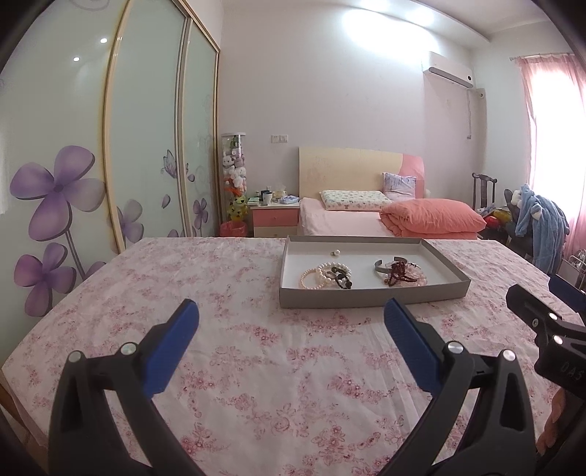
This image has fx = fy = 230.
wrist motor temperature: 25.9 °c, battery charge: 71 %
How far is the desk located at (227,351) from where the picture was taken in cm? Roughly 23 cm.
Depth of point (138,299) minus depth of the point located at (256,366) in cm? By about 9 cm.
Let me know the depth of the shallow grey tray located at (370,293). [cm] It's roughly 30 cm from the lens.
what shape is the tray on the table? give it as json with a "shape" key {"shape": "rectangular"}
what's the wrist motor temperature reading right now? 25.9 °c
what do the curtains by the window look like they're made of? they look like a thin, sheer fabric.
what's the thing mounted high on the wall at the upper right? it's a white wall-mounted air conditioner.
